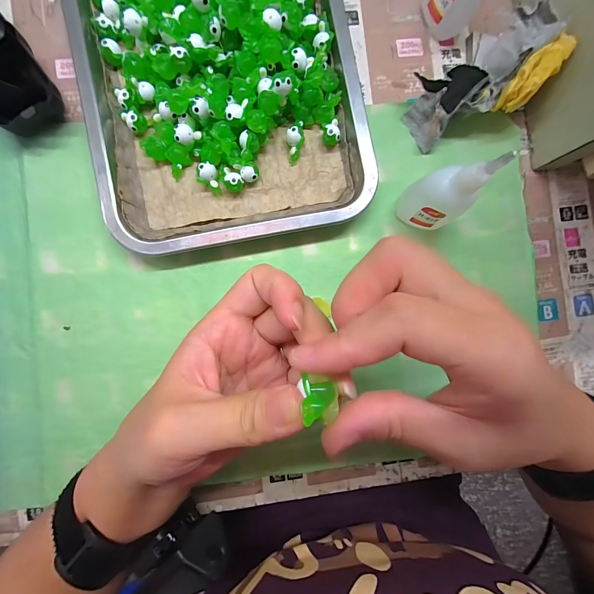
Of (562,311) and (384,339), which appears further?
(562,311)

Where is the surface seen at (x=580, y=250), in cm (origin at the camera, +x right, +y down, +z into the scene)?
(25.6, -4.2, 25.9)

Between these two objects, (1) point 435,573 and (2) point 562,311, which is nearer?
(1) point 435,573

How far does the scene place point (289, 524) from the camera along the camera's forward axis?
258 mm

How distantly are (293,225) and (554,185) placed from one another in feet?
0.80

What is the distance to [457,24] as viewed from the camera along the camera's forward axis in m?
0.25

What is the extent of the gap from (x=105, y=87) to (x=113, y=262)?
0.14 metres

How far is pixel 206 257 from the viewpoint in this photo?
23.2cm

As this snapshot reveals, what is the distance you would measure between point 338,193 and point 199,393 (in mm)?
191

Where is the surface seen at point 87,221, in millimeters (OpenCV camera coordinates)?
(-168, -61, 230)

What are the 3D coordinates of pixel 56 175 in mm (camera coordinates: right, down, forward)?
(-192, -97, 227)

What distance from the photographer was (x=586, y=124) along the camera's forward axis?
0.706 ft

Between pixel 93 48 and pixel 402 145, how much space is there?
25.6 cm

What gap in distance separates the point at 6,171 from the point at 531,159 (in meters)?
0.44

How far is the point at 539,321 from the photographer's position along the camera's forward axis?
254mm

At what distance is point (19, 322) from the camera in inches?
8.80

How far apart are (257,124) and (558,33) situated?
233 millimetres

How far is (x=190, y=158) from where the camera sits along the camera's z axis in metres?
0.23

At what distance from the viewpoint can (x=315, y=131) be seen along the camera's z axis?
0.24m

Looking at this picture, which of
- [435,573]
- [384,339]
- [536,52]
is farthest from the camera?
[536,52]

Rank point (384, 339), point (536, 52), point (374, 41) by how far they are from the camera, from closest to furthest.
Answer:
point (384, 339) → point (536, 52) → point (374, 41)

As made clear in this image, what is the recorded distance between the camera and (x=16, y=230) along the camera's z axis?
22.4cm

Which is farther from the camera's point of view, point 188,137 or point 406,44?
point 406,44
